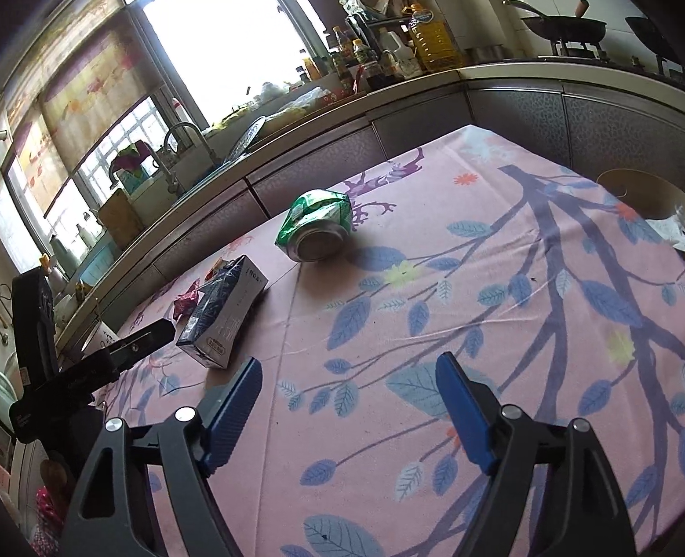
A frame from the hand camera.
<question>Which sits in front relative to the camera, the wrapper at column 188, row 302 or the carton at column 223, row 315?
1) the carton
2) the wrapper</question>
<answer>1) the carton</answer>
<question>What's the distance to the spot at column 500, row 166 from the camera position?
1) 6.0in
2) 3.1in
3) 21.8in
4) 11.4in</question>
<answer>4) 11.4in</answer>
<question>Depth-wise, how much farther is the spot at column 446, row 168 than the can at column 318, row 234?
1) 3.1in
2) 0.9in
3) 2.0in
4) 1.3in</question>
<answer>1) 3.1in</answer>
